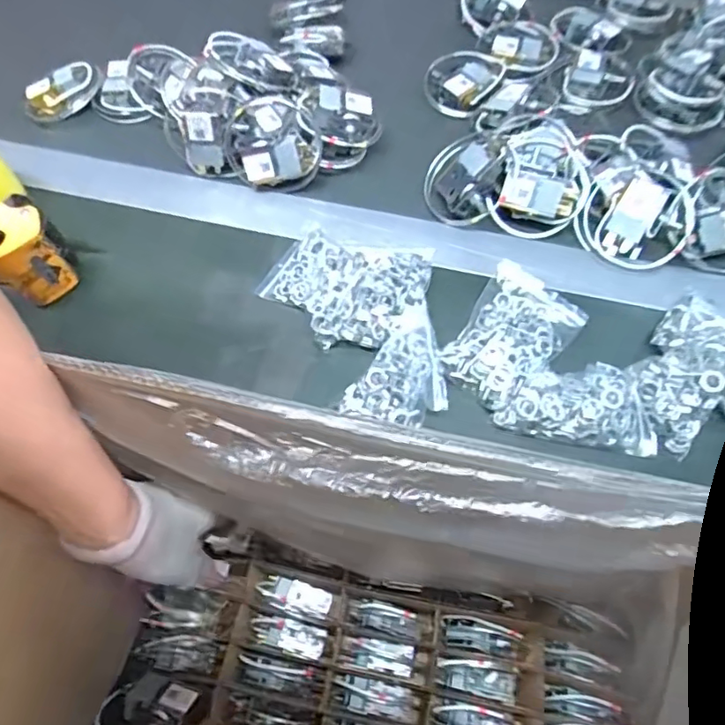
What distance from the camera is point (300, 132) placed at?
1.614 ft

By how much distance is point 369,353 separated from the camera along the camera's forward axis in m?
0.428

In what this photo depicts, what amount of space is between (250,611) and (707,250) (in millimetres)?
493

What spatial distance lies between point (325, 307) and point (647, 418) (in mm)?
243

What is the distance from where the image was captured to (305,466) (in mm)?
285

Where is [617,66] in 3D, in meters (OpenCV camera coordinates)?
(0.266, -0.308, 0.587)

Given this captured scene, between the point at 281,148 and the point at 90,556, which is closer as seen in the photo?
the point at 90,556

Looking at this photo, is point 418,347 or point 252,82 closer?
point 418,347

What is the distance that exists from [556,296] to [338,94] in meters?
0.263

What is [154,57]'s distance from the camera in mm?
546

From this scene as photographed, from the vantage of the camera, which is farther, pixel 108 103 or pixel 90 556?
pixel 108 103

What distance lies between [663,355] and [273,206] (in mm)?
339

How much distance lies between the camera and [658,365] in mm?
401

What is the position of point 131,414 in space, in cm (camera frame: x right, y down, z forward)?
(-12.7, 2.8, 31.0)

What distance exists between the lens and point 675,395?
38.9cm

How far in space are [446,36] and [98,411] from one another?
1.810ft

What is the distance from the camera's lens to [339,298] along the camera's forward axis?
0.427m

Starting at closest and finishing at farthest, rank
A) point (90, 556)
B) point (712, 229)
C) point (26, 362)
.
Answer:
point (26, 362) < point (90, 556) < point (712, 229)

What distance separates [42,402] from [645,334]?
405 millimetres

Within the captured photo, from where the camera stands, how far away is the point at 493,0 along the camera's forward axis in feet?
2.024

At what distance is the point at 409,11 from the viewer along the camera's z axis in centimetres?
66.3

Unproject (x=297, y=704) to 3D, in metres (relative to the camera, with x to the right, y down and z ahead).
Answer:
(-0.054, 0.283, 0.468)

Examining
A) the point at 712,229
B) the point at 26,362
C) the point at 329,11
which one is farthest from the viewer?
the point at 329,11
